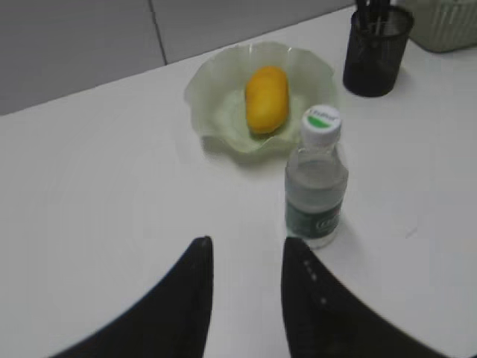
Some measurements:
Determine the physical width of the mango near (x=267, y=87).
Answer: Approximately 5.9cm.
How far should the jaws open to grab the bottle near (x=317, y=171)?
Answer: Probably around 5.5cm.
